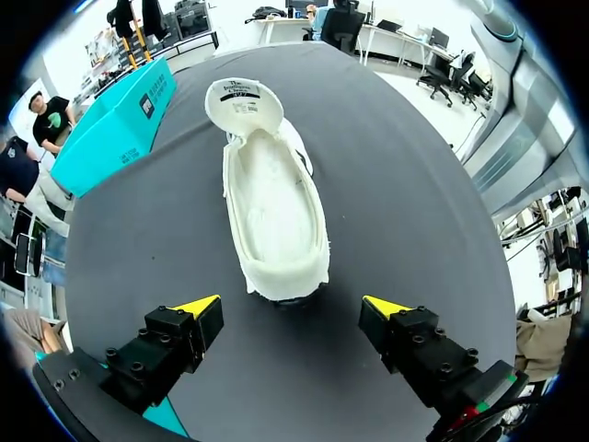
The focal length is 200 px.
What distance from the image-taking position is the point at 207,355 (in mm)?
180

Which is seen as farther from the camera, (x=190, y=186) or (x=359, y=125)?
(x=359, y=125)

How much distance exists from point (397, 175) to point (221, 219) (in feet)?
0.910

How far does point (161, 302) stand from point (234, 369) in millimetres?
129

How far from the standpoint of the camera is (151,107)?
30.2cm

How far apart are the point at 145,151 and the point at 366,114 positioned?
18.48 inches

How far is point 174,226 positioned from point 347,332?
268mm

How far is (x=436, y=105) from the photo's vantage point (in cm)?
174.3

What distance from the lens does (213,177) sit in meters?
0.276

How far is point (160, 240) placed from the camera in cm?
23.5

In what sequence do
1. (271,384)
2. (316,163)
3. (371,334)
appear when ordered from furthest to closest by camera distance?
(316,163)
(271,384)
(371,334)

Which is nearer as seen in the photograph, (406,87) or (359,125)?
(359,125)

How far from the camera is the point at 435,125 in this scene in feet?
4.977

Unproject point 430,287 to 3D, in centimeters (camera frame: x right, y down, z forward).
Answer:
(18.8, 8.5, 20.9)

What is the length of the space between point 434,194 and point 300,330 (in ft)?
0.975

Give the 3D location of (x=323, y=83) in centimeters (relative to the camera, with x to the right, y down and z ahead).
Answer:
(7.8, -36.3, 39.5)

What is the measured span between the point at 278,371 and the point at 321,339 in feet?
0.209

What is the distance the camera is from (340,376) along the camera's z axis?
17.2 cm

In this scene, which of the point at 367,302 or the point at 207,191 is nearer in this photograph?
the point at 367,302

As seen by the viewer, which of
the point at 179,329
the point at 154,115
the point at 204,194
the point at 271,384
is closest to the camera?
the point at 179,329

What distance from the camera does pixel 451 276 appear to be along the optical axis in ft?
0.697

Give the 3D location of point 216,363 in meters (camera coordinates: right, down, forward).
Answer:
(-0.091, 0.165, 0.177)

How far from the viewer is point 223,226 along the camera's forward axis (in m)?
0.245
